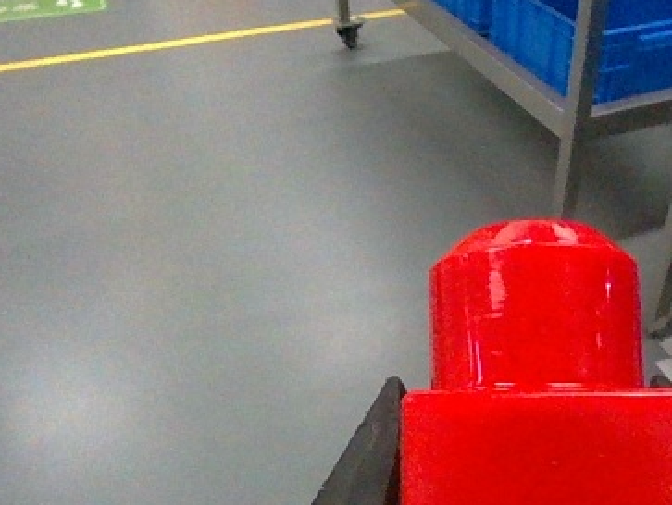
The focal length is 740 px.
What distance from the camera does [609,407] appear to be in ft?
0.232

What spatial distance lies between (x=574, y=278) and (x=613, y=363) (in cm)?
1.0

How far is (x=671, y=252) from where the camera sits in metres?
1.337

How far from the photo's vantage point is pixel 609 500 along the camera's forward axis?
6.9 centimetres

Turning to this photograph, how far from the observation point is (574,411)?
71 millimetres

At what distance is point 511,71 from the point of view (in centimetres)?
164.0

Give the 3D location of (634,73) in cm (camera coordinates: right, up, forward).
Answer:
(60.3, 36.6, 146.2)

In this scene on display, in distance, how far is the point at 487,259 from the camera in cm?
8.2

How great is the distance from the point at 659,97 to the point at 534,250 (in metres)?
1.595

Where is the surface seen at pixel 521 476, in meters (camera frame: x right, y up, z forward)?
(0.018, -0.022, 0.071)

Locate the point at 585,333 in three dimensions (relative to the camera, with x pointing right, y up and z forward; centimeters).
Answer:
(2.7, -0.9, 7.7)

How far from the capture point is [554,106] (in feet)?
4.915

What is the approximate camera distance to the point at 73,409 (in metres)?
1.453

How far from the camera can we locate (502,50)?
172.8 cm
